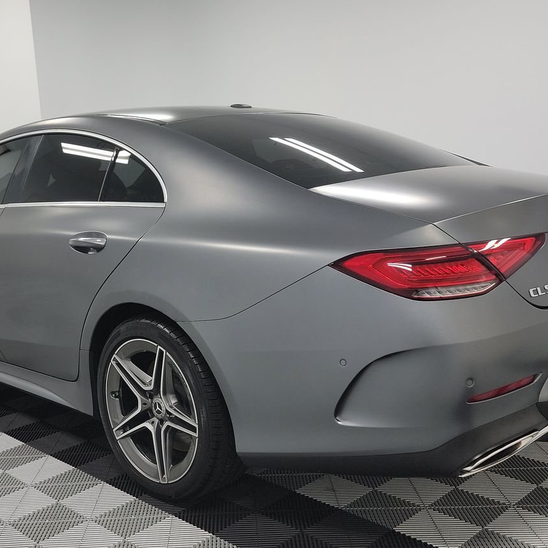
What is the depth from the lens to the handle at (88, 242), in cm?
255.7
